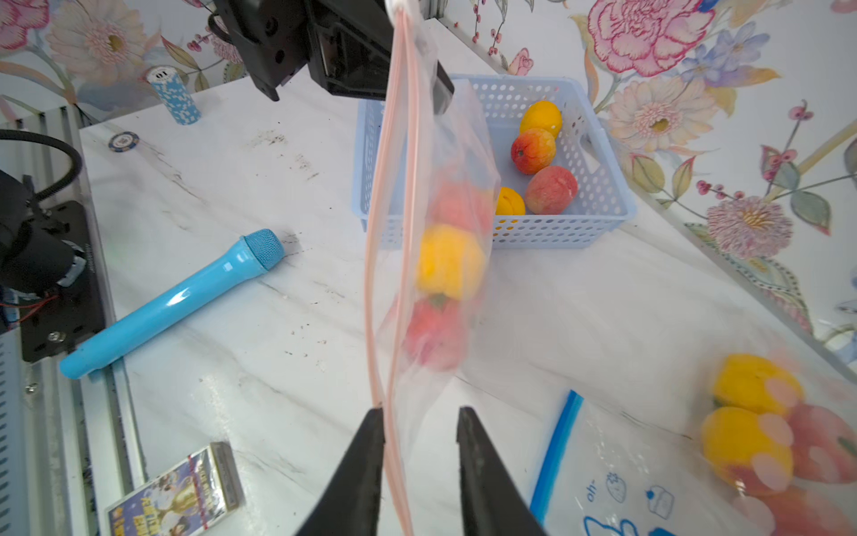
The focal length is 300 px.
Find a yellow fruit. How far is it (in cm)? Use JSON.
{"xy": [542, 116], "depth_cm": 46.2}
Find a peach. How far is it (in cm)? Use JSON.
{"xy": [534, 148], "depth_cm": 44.1}
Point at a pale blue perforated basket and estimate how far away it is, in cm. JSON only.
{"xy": [602, 205], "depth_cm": 40.8}
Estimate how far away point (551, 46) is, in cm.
54.8
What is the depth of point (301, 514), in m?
0.278
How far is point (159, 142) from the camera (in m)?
0.474
